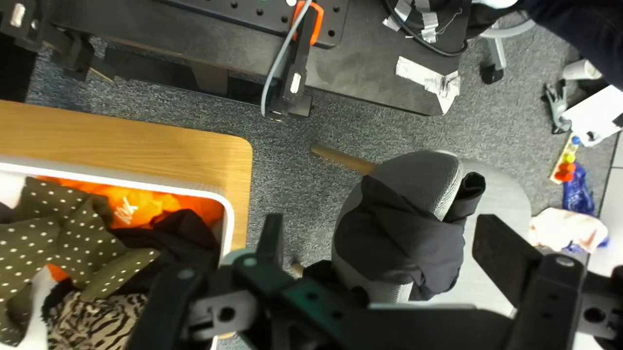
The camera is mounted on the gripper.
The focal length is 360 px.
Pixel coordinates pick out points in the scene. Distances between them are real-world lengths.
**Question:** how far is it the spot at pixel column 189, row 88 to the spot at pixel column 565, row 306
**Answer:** 1.040 m

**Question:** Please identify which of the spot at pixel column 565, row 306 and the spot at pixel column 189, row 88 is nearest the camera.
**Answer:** The spot at pixel column 565, row 306

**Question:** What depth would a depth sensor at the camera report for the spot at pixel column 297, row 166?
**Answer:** 1.206 m

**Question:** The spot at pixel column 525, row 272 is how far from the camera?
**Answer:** 0.124 m

